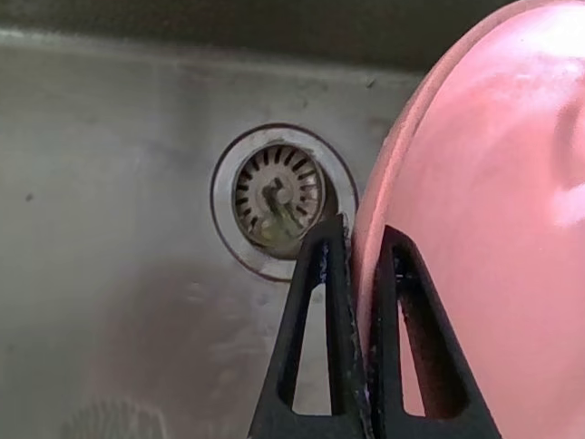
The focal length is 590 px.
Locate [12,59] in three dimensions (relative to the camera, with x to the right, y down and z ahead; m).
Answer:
(-0.156, -0.089, 0.336)

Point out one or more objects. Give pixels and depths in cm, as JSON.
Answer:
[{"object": "plate", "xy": [575, 338], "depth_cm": 20.3}, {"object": "drain strainer", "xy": [277, 192], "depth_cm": 40.3}]

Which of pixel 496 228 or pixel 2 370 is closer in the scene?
pixel 496 228

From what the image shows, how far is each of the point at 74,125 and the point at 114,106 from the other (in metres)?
0.026

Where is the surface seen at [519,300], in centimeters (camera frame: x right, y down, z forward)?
(7.5, 2.7, 19.4)

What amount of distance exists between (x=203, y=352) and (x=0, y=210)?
0.145 meters

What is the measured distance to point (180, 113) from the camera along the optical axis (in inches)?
14.83

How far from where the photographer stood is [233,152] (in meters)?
0.392

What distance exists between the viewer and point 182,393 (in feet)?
1.199

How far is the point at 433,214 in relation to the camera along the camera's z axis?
0.175 metres

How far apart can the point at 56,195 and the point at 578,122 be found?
27.4 centimetres

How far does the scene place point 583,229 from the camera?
0.205m

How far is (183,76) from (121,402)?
0.204 meters

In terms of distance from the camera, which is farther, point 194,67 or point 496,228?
point 194,67

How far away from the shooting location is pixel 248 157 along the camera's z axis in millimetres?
396

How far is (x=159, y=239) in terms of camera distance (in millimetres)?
369

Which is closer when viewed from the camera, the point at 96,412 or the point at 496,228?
the point at 496,228

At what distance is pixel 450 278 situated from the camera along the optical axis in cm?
18.0
